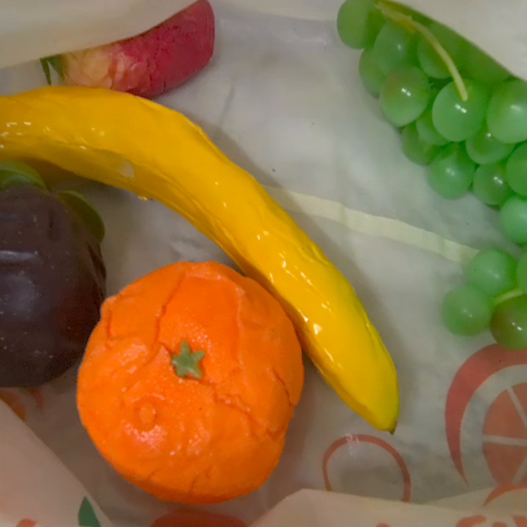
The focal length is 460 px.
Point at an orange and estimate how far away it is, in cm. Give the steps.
Position in the image: (189, 374)
Endpoints: (86, 348), (292, 414)
Apparent size = sqrt((292 - 86)^2 + (414 - 348)^2) = 216 px
True size: about 6.0 cm
Distance from the camera = focal length * true size / apparent size = 460 * 6.0 / 216 = 12.8 cm
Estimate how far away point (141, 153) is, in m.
0.165
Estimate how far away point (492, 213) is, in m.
0.203
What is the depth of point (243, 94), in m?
0.213
